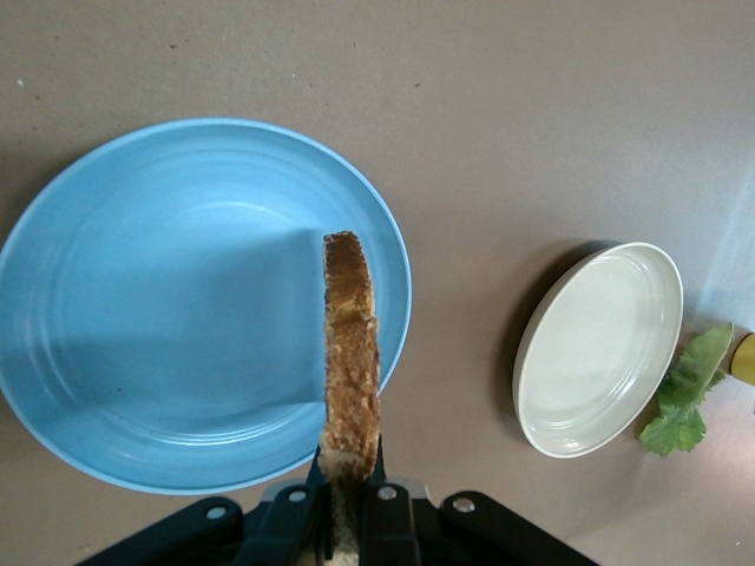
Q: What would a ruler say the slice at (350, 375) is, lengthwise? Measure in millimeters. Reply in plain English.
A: The length of the slice at (350, 375) is about 74 mm.
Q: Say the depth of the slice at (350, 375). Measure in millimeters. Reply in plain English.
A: Measured from the camera, the slice at (350, 375) is 117 mm away.
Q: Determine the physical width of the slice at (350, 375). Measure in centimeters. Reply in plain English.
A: A grasp on the slice at (350, 375) requires a jaw opening of about 1.4 cm.
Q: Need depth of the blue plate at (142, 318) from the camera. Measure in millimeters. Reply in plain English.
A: From where the picture was taken, the blue plate at (142, 318) is about 226 mm away.
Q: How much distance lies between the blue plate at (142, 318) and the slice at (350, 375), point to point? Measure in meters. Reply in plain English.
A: As the crow flies, the blue plate at (142, 318) to the slice at (350, 375) is 0.156 m.
